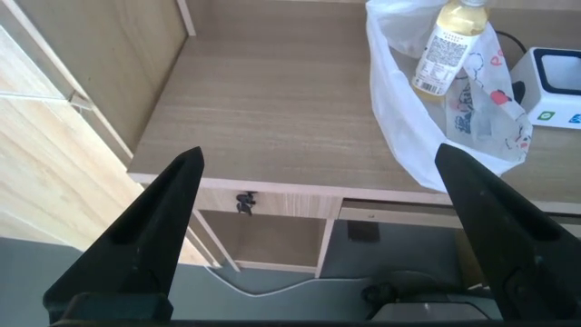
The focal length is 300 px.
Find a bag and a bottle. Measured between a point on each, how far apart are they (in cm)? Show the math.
Bag: at (483, 121), depth ≈ 46.0 cm
Bottle: at (463, 18), depth ≈ 39.4 cm
Difference across the image ≈ 14.2 cm
Depth difference = 46.0 - 39.4 = 6.6 cm
Total distance = sqrt(difference across the image^2 + depth difference^2) = sqrt(14.2^2 + 6.6^2) = 15.7 cm
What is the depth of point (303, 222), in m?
1.023
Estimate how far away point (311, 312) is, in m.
0.985
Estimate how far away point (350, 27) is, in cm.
62.4
